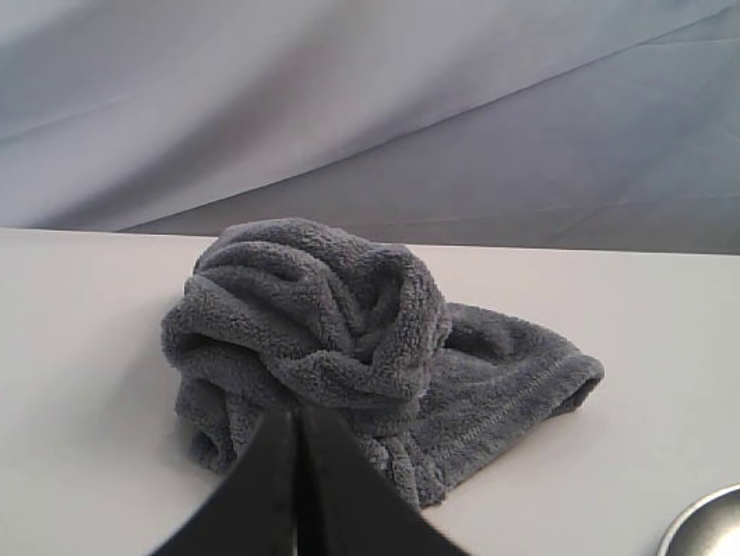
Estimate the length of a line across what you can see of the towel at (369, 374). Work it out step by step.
Actual span ≈ 24.4 cm
Edge pixels: (164, 320), (543, 421)
Span in pixels = √((543 − 164)² + (421 − 320)²) = 392 px
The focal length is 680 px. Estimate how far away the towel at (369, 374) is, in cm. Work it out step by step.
Depth = focal length × actual span / span in pixels = 680 × 24.4 / 392 = 42.3 cm
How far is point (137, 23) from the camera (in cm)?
98.8
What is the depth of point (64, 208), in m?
1.117
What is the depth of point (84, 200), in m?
1.109
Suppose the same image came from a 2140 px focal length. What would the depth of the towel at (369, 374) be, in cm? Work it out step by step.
Depth = focal length × actual span / span in pixels = 2140 × 24.4 / 392 = 133.2 cm
